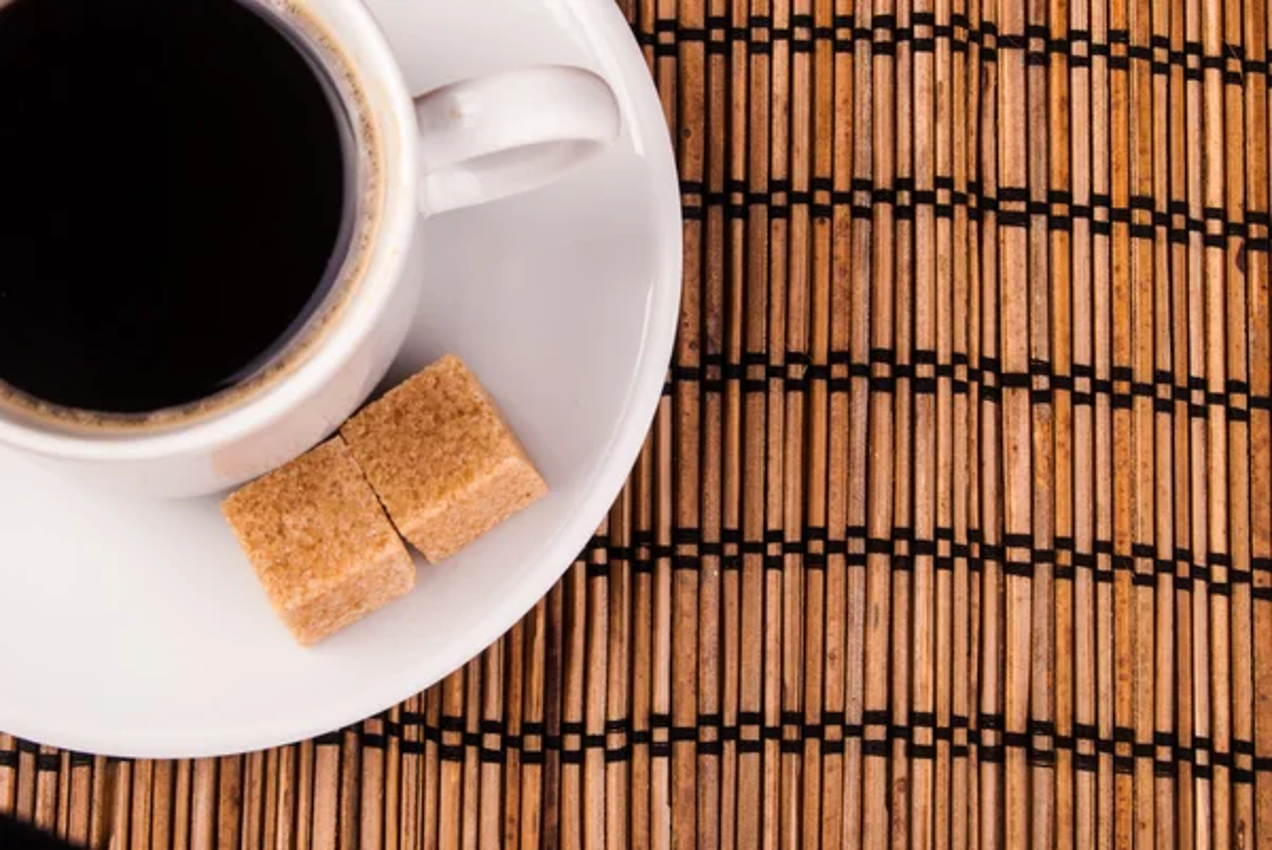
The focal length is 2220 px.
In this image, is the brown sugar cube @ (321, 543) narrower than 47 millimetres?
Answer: yes
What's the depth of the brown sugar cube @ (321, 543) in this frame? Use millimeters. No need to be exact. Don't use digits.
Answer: three hundred twenty-six millimetres
